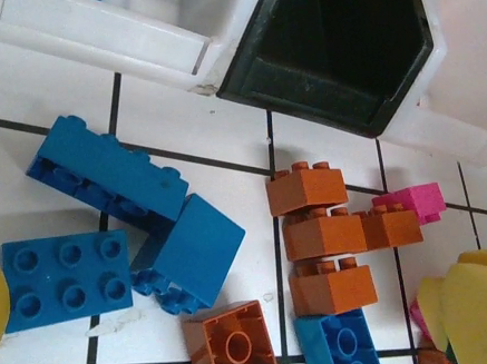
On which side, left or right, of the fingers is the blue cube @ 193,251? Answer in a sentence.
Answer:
The blue cube @ 193,251 lies to the gripper's left.
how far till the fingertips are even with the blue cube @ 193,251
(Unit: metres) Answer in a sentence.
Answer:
Only counting the approach direction, the blue cube @ 193,251 is forward of the fingertip plane by 0.075 m.
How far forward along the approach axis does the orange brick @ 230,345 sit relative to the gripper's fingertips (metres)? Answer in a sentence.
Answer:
The approach depth from the fingertips to the orange brick @ 230,345 is about 0.065 m.
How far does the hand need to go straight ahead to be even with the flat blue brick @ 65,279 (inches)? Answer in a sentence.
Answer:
For the fingertips to be even with the flat blue brick @ 65,279, the arm must advance 2.2 in.
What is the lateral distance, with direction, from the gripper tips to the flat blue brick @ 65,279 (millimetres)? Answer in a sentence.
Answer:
Lining my fingers up with the flat blue brick @ 65,279 takes a sideways move of 60 mm to the left.
